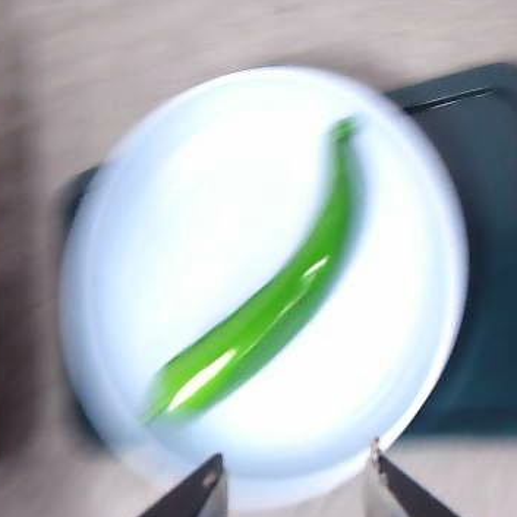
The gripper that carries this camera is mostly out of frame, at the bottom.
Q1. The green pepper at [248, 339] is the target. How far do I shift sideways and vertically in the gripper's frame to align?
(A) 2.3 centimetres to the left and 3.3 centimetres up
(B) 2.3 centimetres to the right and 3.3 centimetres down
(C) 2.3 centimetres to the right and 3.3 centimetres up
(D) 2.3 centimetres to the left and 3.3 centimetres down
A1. D

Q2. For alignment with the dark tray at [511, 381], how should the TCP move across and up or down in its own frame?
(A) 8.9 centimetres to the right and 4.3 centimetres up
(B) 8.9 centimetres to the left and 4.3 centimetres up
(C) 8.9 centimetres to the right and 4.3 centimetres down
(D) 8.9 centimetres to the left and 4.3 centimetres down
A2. C

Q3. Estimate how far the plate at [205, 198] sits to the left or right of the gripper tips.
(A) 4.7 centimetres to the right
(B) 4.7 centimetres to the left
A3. B

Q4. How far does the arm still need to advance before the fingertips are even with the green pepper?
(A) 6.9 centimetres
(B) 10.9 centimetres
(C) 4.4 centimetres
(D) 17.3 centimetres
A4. D

